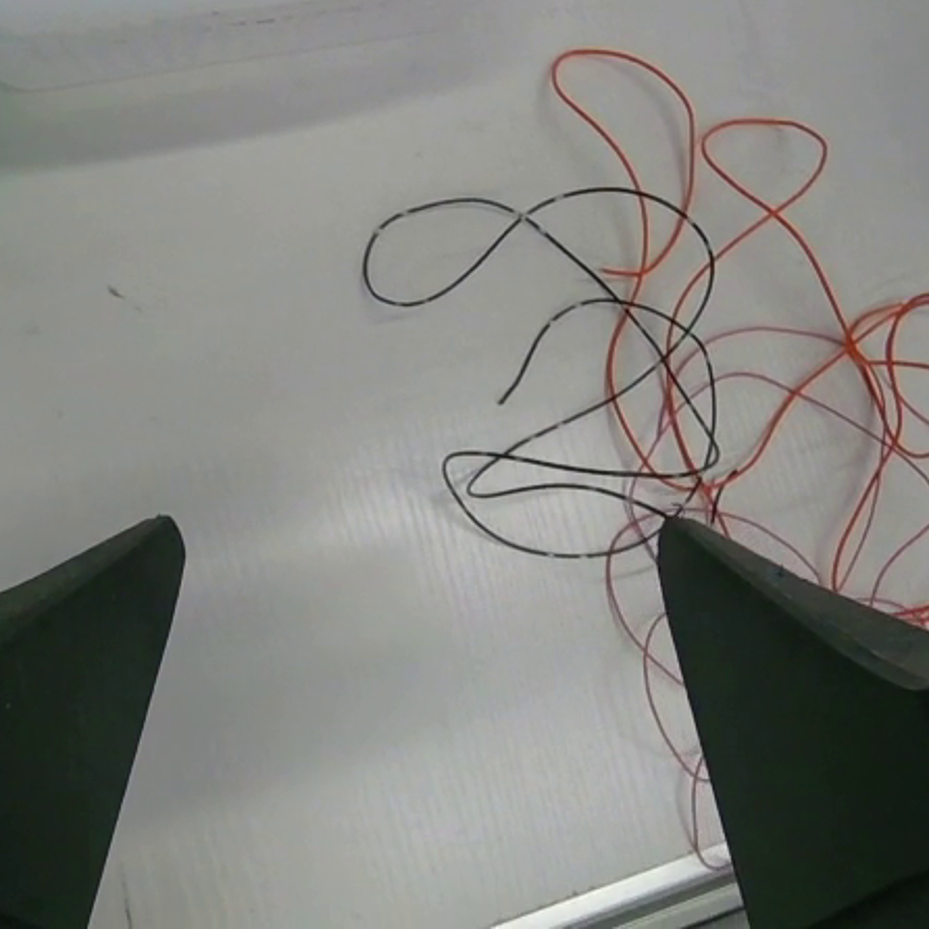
Suppose the image is cut in two down the middle and only the left piece is saved. Is the part of the white perforated basket @ column 48, row 7 in the saved piece?
Yes
If the camera swivels sideways, in which direction, right or left, is the white perforated basket @ column 48, row 7 lost before it is ever centred?
Right
